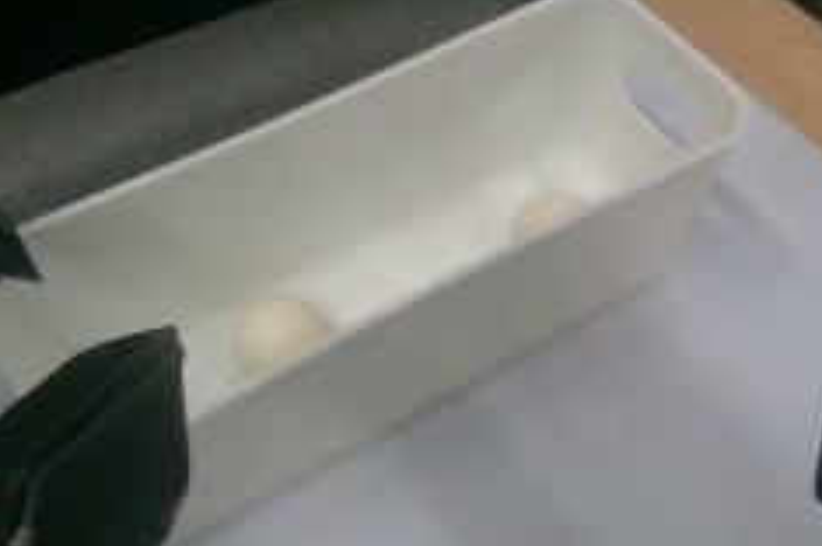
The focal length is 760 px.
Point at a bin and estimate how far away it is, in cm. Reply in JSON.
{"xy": [421, 208], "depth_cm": 35.8}
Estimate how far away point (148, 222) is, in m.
0.277
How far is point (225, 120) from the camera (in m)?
1.309
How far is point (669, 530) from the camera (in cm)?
29.0
